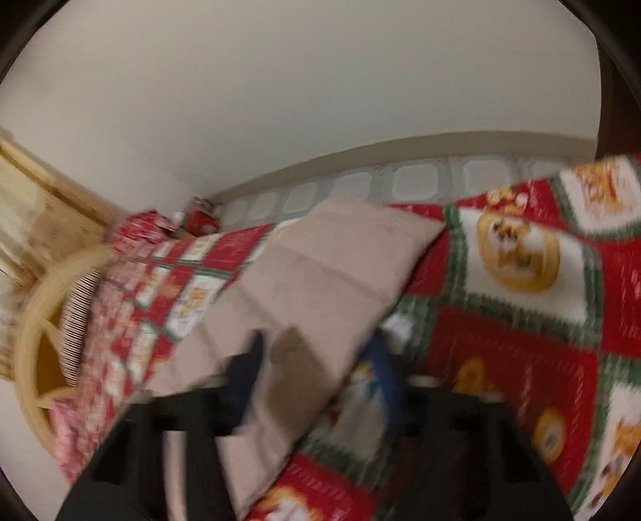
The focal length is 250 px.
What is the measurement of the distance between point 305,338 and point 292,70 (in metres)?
0.844

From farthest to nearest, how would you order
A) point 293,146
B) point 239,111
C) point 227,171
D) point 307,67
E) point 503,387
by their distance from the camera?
point 227,171, point 293,146, point 239,111, point 307,67, point 503,387

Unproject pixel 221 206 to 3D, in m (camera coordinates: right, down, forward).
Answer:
(-0.681, -0.490, 1.677)

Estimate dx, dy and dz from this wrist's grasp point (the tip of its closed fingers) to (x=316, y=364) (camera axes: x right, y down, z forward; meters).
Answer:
(0.000, 0.008, -0.015)

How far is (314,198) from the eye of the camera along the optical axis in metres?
1.079

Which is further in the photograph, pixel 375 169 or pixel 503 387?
pixel 375 169

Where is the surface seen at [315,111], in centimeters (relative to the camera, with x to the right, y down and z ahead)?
(0.8, -59.6, 76.1)

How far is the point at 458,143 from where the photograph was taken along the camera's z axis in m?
0.683

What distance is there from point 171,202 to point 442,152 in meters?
1.680

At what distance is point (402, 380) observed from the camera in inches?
2.78

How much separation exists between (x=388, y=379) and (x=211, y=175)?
159.1 centimetres

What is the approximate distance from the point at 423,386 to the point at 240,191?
5.192 feet

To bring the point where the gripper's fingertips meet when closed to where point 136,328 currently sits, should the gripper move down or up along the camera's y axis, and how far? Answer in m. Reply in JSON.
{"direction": "down", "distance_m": 0.043}

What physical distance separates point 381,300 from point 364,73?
76.8 centimetres

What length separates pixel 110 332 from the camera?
14.65 inches

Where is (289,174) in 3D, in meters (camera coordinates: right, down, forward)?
(-0.121, -0.505, 1.174)

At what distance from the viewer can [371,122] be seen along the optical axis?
74.6cm

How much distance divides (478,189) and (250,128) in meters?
0.940

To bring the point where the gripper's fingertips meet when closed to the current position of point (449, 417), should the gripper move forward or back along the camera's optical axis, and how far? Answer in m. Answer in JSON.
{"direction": "back", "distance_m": 0.079}

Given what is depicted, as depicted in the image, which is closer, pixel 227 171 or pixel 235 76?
pixel 235 76

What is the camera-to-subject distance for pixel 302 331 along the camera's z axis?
127 millimetres

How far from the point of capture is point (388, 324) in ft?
0.374

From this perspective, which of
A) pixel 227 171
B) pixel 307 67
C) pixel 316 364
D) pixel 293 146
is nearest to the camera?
pixel 316 364

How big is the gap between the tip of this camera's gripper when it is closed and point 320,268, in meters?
0.043

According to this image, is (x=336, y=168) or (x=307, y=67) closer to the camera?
(x=307, y=67)

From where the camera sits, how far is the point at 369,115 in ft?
2.358

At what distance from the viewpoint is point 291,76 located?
62.1 cm
